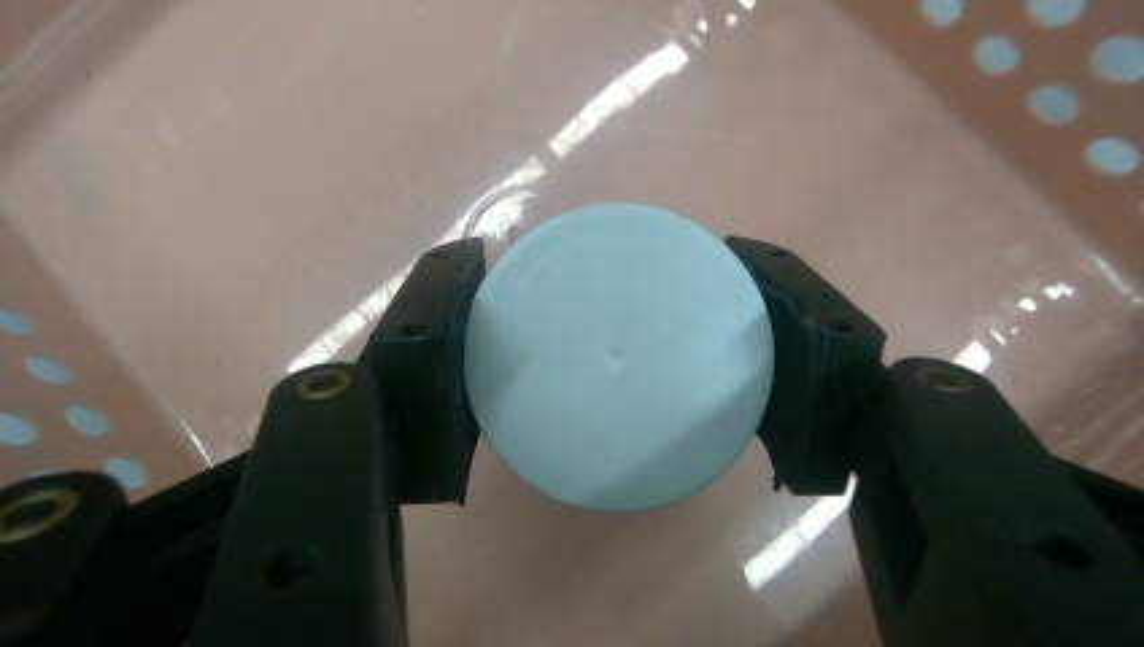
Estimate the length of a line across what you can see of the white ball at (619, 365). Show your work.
Physical span ≈ 4.7 cm
Edge pixels: (619, 206), (619, 510)
Span in pixels = 510 - 206 = 304 px
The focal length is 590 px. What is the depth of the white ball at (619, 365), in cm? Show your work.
Distance = focal length * physical span / span in pixels = 590 * 4.7 / 304 = 9.1 cm
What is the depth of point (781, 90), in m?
0.143
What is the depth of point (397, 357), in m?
0.079
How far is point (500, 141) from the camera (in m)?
0.149
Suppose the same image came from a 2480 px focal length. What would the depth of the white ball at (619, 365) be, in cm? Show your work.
Distance = focal length * physical span / span in pixels = 2480 * 4.7 / 304 = 38.3 cm
